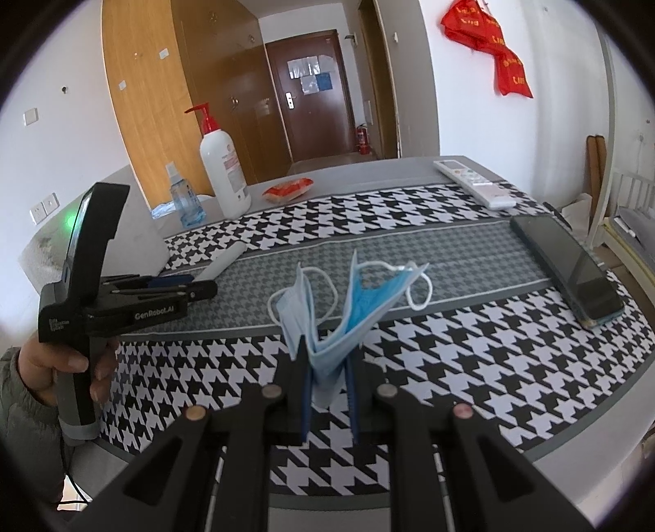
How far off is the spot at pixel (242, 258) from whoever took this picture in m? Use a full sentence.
The range from the camera to the spot at pixel (242, 258) is 0.28m.

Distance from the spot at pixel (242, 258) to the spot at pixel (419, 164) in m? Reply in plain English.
Straight-line distance, the spot at pixel (419, 164) to the spot at pixel (242, 258): 0.38m.

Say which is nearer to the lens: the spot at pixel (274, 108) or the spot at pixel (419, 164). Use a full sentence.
In the comparison between the spot at pixel (274, 108) and the spot at pixel (419, 164), the closer to the camera is the spot at pixel (419, 164).

